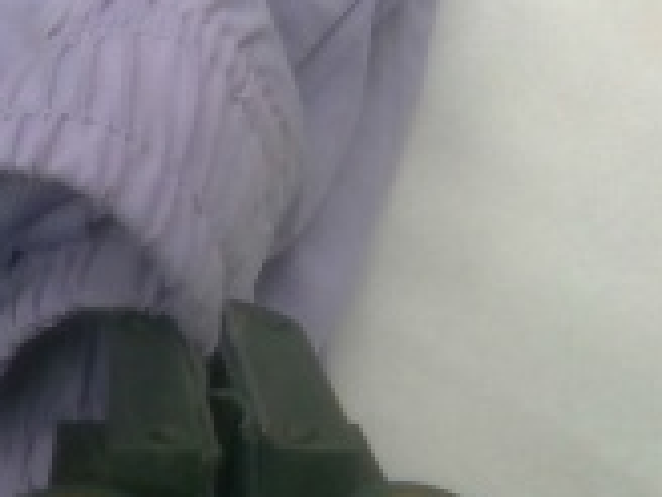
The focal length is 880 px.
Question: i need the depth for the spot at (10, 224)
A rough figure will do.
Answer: The camera is 11 centimetres from the spot at (10, 224).

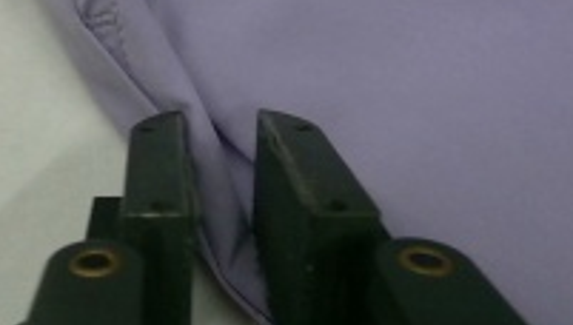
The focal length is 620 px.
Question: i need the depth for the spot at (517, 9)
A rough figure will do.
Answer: The camera is 12 centimetres from the spot at (517, 9).

